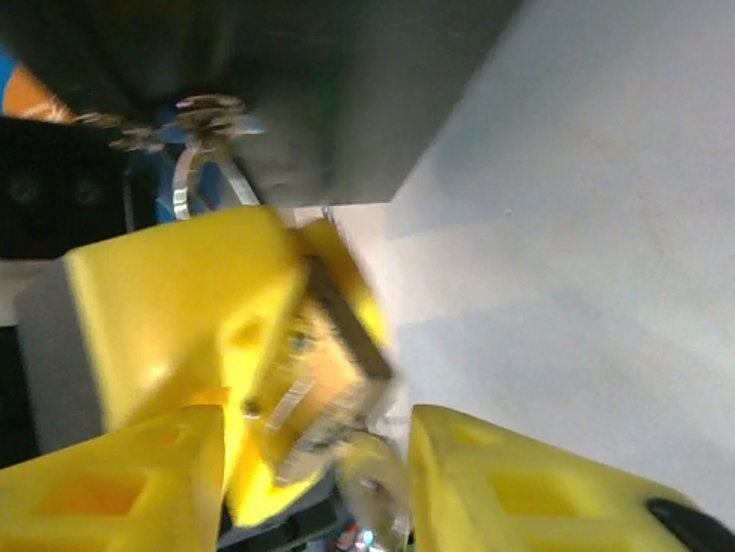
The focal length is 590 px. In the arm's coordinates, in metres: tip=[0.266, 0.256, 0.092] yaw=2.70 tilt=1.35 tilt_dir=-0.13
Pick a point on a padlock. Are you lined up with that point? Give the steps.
Padlock: pixel (314, 366)
Where the gripper would land if it went straight down: (316, 434)
Gap right in the picture: about -0.006 m
Gap up in the picture: about 0.010 m
Picture right, in the arm's axes = (cos(yaw), sin(yaw)) = (cos(2.70), sin(2.70)) = (-0.904, 0.427)
Picture up, in the arm's axes = (-sin(yaw), cos(yaw)) = (-0.427, -0.904)
Move = gap right * picture right + gap up * picture up = -0.006 * (-0.904, 0.427) + 0.010 * (-0.427, -0.904) = (0.001, -0.012) m
New position = tip + move = (0.266, 0.256) + (0.001, -0.012) = (0.267, 0.244) m
Length of the move = sqrt(0.001^2 + (-0.012)^2) = 0.012 m
Lined up (within 0.02 m)? 0.012 < 0.02, so yes
